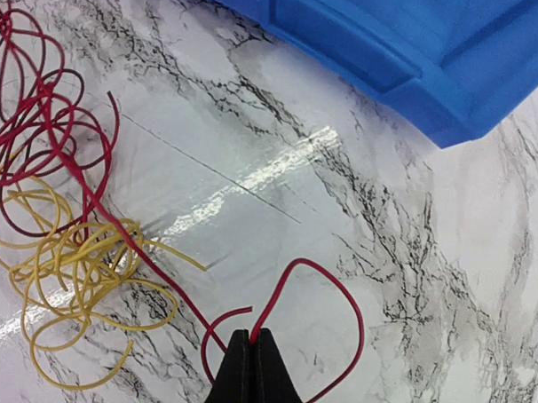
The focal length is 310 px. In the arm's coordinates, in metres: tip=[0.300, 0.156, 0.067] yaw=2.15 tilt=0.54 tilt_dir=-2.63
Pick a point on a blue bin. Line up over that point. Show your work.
Blue bin: at (443, 48)
Spot straight below the gripper: (246, 297)
Gap right in the picture ≈ 0.132 m
Gap up in the picture ≈ 0.148 m
Picture right, in the arm's axes = (cos(yaw), sin(yaw)) = (cos(2.15), sin(2.15)) = (-0.547, 0.837)
Picture up, in the arm's axes = (-sin(yaw), cos(yaw)) = (-0.837, -0.547)
Move = gap right * picture right + gap up * picture up = 0.132 * (-0.547, 0.837) + 0.148 * (-0.837, -0.547) = (-0.196, 0.030) m
Target = tip + move = (0.300, 0.156) + (-0.196, 0.030) = (0.104, 0.186) m
Distance to move = sqrt((-0.196)^2 + 0.030^2) = 0.198 m
Lined up before the move (within 0.02 m)? 0.198 >= 0.02, so no
